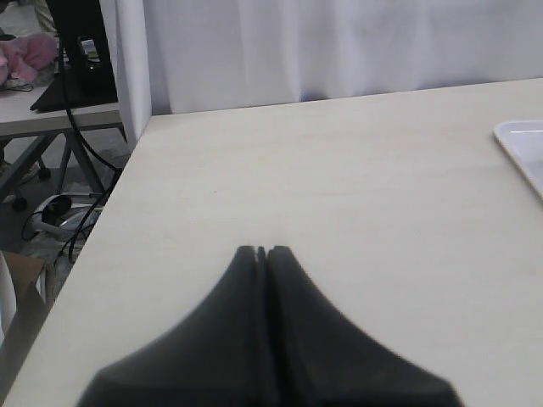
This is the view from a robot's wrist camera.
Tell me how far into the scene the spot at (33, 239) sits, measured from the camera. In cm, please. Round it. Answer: 143 centimetres.
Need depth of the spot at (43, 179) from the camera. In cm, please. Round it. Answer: 183 centimetres.
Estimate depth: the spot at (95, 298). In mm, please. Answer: That's 382 millimetres.
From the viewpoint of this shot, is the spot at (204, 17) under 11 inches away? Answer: no
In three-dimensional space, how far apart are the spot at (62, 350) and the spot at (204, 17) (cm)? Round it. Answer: Close to 47 centimetres.
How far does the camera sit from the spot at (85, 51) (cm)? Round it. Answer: The spot at (85, 51) sits about 79 centimetres away.
